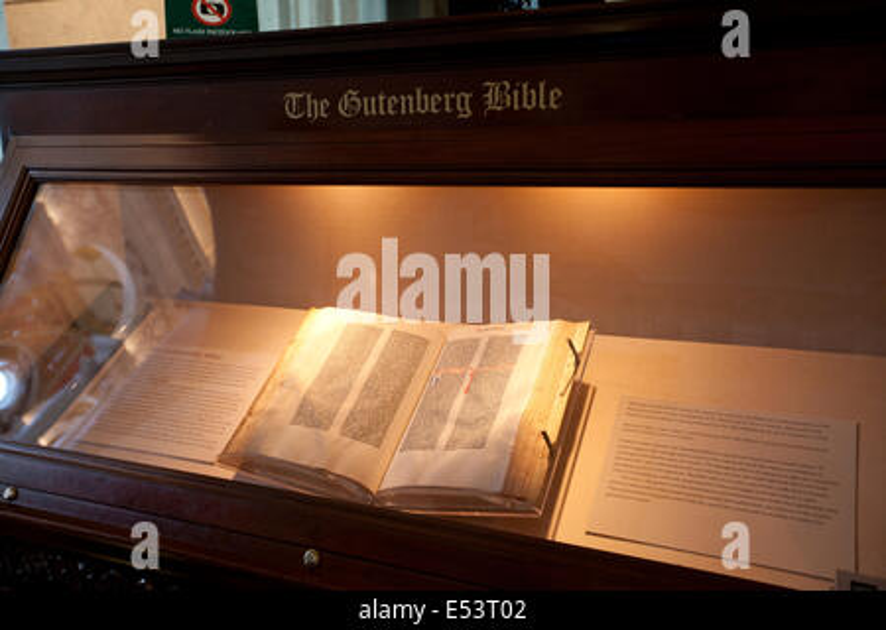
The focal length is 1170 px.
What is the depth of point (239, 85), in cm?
243.9
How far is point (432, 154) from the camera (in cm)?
227.3
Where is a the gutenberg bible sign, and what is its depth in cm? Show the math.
Pixel: (426, 101)
Opposite edges: (284, 107), (562, 97)
Apparent span = sqrt((562 - 284)^2 + (107 - 97)^2) = 278 px
Real span ≈ 54.0 cm
Distance from the camera = focal length * real span / apparent span = 1170 * 54.0 / 278 = 227.3 cm
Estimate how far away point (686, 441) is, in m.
2.141
